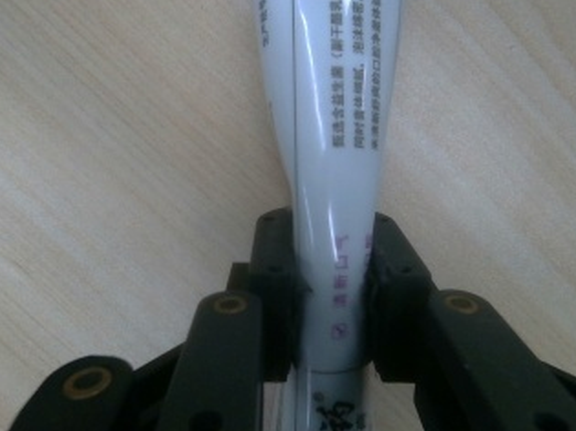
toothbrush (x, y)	can't see any toothbrush
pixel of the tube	(337, 105)
